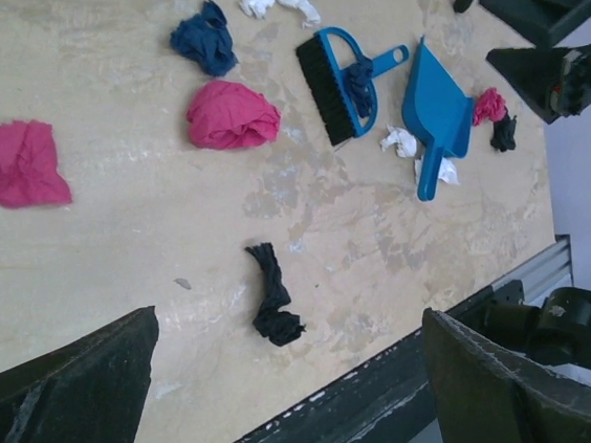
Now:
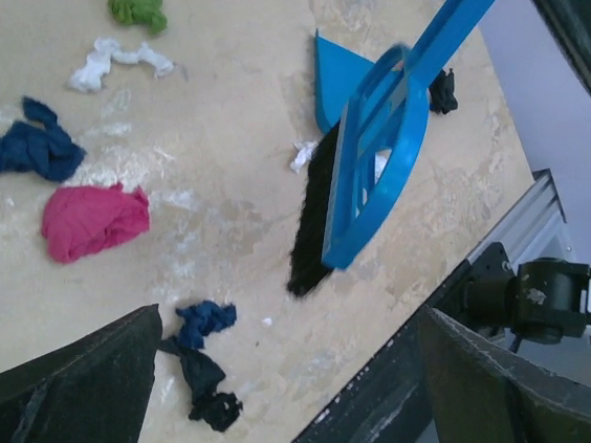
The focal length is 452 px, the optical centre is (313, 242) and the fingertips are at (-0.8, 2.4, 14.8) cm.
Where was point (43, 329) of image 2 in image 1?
[161, 196]
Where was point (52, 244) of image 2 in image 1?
[197, 124]
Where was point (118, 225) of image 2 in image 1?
[255, 126]
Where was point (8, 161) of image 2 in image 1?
[186, 41]
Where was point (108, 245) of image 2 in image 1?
[233, 145]
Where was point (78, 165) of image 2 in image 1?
[229, 70]
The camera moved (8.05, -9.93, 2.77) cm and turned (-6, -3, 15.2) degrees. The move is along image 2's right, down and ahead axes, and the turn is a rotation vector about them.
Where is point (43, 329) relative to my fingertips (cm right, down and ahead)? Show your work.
Match in image 1: (161, 196)
Lens distortion: small
Without the rotation = (161, 196) rotated by (6, 3, -15.2) degrees = (172, 188)
Shift in y = 188 - 329 = -141 px
Pixels from centre = 188 - 242 = -54 px
Depth = (focal length × move down - pixels from centre × move ahead) / shift = (452 × (-9.93) - (-54) × 2.77) / (-141) = (-4488.36 - (-149.58)) / (-141) = -4338.78 / (-141) = 30.8 cm
Right of the camera ≈ -18.6 cm
Down from the camera ≈ 6.0 cm
Offset = (right, down, depth) - fingertips = (-18.6, 6.0, 30.8) - (-0.8, 2.4, 14.8) = (-17.8, 3.6, 16.0) cm
Between the fingers? no
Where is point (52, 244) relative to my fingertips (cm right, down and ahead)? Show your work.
Match in image 1: (197, 124)
Lens distortion: small
Without the rotation = (197, 124) rotated by (6, 3, -15.2) degrees = (185, 107)
Shift in y = 107 - 244 = -137 px
Pixels from centre = 107 - 242 = -135 px
Depth = (focal length × move down - pixels from centre × move ahead) / shift = (452 × (-9.93) - (-135) × 2.77) / (-137) = (-4488.36 - (-373.95)) / (-137) = -4114.41 / (-137) = 30.0 cm
Right of the camera = (x - centre x) × depth / focal length = (52 - 313) × 30.0 / 452 = -17.3 cm
Down from the camera = (y - centre y) × depth / focal length = (244 - 242) × 30.0 / 452 = 0.1 cm
Offset = (right, down, depth) - fingertips = (-17.3, 0.1, 30.0) - (-0.8, 2.4, 14.8) = (-16.5, -2.3, 15.2) cm
Between the fingers? no
